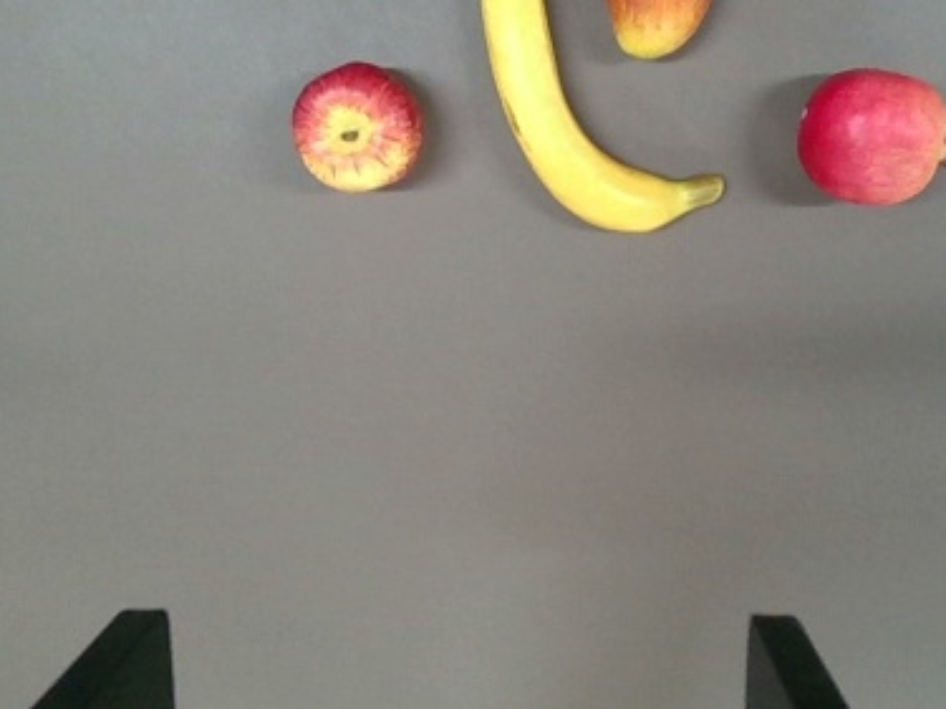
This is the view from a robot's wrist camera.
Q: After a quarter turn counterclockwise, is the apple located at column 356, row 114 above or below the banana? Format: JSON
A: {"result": "below"}
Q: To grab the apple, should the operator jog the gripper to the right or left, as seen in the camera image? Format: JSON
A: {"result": "left"}
